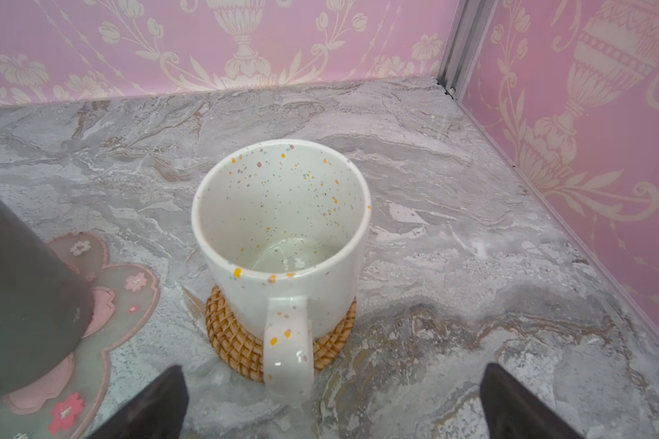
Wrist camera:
the white speckled mug @ (280, 236) approach depth from the fingertips = 0.140 metres
the white speckled mug @ (280, 236) left-right relation to gripper = left
